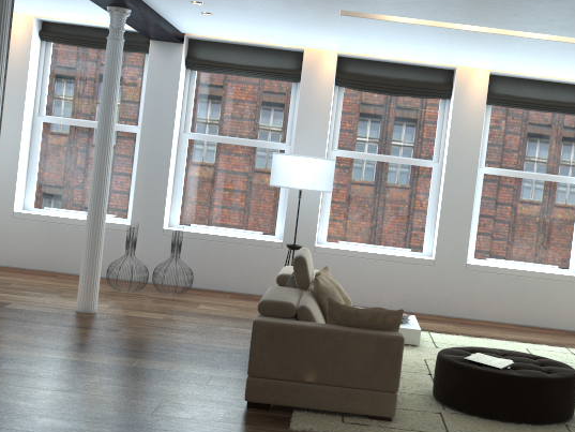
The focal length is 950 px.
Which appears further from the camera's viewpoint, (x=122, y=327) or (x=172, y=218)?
(x=172, y=218)

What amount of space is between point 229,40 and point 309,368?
6067mm

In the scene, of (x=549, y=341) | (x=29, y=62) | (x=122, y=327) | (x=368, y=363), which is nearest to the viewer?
(x=368, y=363)

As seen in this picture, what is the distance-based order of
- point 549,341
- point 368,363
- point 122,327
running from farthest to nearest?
point 549,341 > point 122,327 > point 368,363

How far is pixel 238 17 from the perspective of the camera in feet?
31.0

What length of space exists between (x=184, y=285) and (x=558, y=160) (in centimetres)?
484

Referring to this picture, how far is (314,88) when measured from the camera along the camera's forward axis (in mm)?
11354

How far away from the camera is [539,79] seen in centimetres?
1141

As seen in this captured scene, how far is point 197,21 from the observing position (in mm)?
10126

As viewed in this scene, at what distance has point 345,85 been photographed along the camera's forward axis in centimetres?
1159

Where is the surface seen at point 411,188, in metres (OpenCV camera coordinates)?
(1.54, -0.34, 11.66)

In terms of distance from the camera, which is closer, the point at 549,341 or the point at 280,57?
the point at 549,341

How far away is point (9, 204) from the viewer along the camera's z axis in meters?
11.7

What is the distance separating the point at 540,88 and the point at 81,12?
545 centimetres

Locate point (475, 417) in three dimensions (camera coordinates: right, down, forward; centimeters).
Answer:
(131, 140, 655)

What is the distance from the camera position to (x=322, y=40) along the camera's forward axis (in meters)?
10.3

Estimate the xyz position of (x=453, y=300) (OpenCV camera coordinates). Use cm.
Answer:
(200, 102, 1136)

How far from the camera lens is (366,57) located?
37.2 feet

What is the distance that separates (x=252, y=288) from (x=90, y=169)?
2.49 metres

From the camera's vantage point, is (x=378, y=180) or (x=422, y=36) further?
(x=378, y=180)

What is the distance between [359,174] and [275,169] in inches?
66.9

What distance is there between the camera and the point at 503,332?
10625mm

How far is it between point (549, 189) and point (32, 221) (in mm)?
6292
